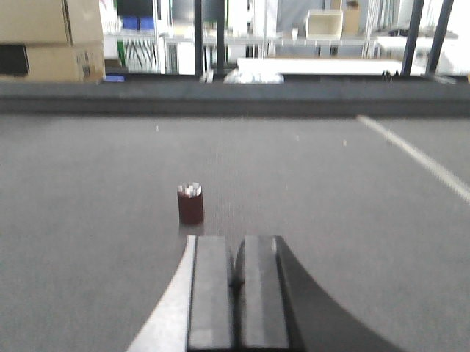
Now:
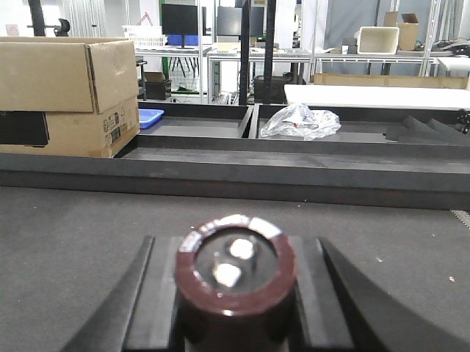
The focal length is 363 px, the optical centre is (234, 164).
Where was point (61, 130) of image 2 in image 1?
[39, 60]
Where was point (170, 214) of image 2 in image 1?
[138, 122]
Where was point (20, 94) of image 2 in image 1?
[4, 28]
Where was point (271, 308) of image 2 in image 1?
moved
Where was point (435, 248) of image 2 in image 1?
[339, 131]
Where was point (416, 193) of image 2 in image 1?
[331, 104]
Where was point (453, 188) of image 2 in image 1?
[357, 99]
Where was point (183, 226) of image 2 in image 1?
[149, 127]
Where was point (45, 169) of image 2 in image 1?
[28, 93]
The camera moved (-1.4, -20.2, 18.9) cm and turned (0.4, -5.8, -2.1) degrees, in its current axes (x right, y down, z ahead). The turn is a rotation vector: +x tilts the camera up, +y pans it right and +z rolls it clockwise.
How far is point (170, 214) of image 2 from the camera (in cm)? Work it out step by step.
Same point in image 1: (138, 122)
Lens distortion: small
Corrected for the turn = (138, 122) rotated by (-0.4, 5.8, 2.1) degrees = (178, 123)
Shift in y = 123 - 214 = -91 px
Pixels from centre = 123 - 164 = -41 px
Depth = (focal length * move down - pixels from centre * move ahead) / shift = (363 * (-20.2) - (-41) * 18.9) / (-91) = (-7332.6 - (-774.9)) / (-91) = -6557.7 / (-91) = 72.1 cm
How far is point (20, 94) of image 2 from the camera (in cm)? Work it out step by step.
Same point in image 1: (4, 28)
Lens distortion: small
Corrected for the turn = (4, 28) rotated by (-0.4, 5.8, 2.1) degrees = (58, 31)
Shift in y = 31 - 94 = -63 px
Pixels from centre = 31 - 164 = -133 px
Depth = (focal length * move down - pixels from centre * move ahead) / shift = (363 * (-20.2) - (-133) * 18.9) / (-63) = (-7332.6 - (-2513.7)) / (-63) = -4818.9 / (-63) = 76.5 cm
